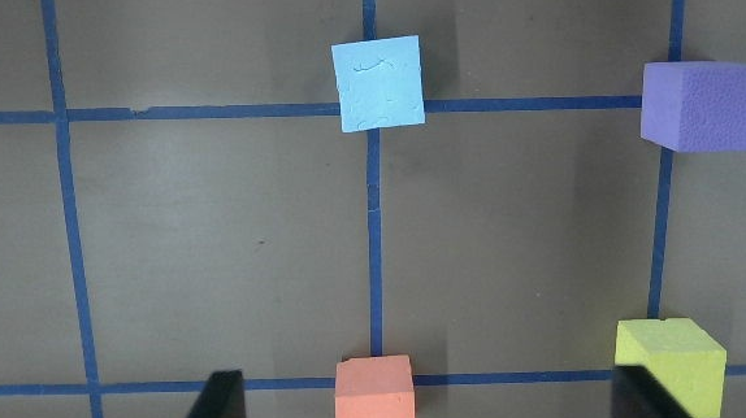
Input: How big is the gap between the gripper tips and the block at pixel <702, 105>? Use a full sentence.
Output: From the end effector fingertips to the block at pixel <702, 105> it is 13.5 in.
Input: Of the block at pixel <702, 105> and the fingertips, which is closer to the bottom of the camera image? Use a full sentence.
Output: The fingertips are nearer the bottom of the camera image than the block at pixel <702, 105>.
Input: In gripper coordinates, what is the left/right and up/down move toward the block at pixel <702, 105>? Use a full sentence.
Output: The in-plane displacement from the gripper axis to the block at pixel <702, 105> amounts to 8.2 in right and 2.7 in up.
